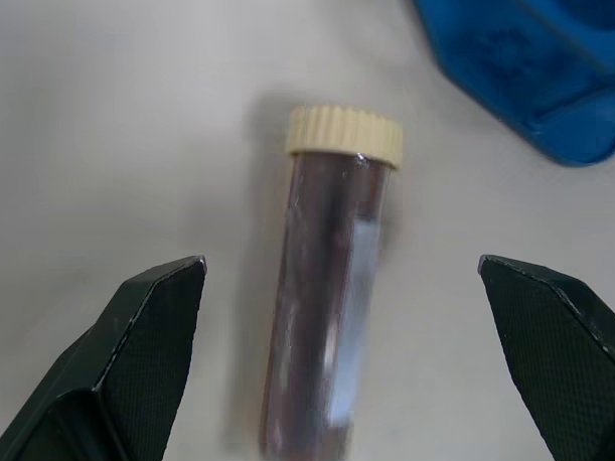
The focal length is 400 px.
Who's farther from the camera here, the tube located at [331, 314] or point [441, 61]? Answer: point [441, 61]
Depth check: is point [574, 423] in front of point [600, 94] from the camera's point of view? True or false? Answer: true
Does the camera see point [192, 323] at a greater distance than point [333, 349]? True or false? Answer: false
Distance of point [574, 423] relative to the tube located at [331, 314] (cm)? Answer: 6.1
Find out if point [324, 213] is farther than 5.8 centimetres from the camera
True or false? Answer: true
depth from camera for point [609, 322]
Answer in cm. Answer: 6.5
